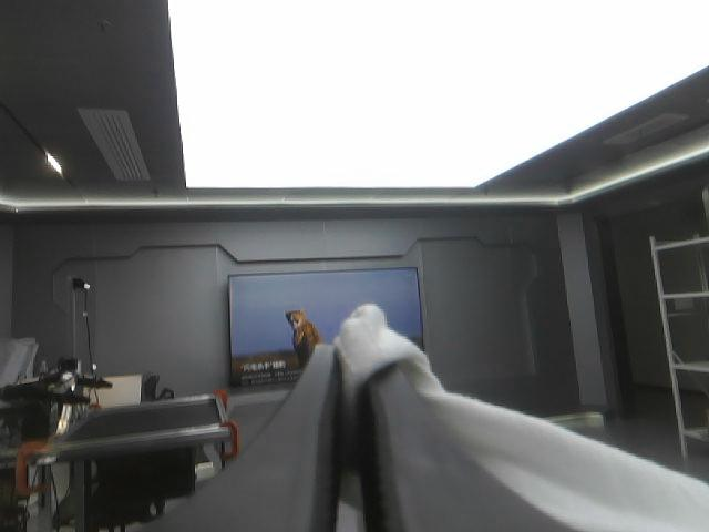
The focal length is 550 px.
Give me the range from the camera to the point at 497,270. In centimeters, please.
About 629.5 centimeters from the camera.
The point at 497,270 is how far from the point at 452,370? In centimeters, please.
Around 130.2 centimeters.
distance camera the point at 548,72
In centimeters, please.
The point at 548,72 sits about 311.1 centimeters away.
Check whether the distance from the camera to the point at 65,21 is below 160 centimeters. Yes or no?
No
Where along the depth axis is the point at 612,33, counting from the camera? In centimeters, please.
Approximately 272.7 centimeters.
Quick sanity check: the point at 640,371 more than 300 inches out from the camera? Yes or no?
No
